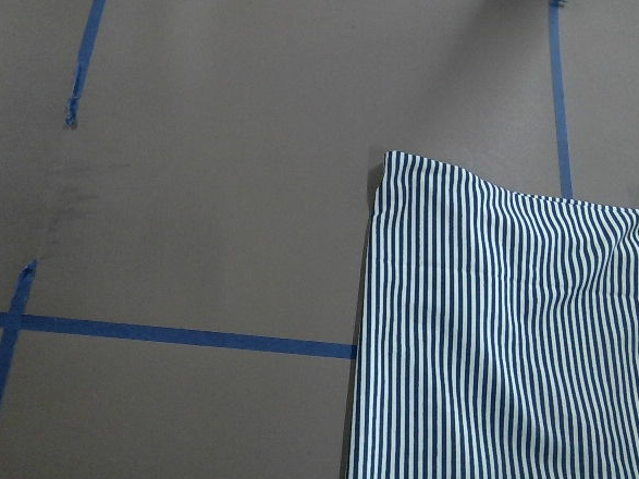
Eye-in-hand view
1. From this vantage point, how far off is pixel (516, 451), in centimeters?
I'd estimate 34.5 centimeters.
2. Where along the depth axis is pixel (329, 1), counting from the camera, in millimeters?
Pixel (329, 1) sits about 446 millimeters away.
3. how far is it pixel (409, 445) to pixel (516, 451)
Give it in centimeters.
Best guess: 7.6 centimeters.
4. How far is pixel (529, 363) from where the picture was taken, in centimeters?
Roughly 36.5 centimeters from the viewpoint.
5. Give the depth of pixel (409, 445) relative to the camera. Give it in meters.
It's 0.337 meters away.
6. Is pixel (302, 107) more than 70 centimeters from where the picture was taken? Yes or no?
No
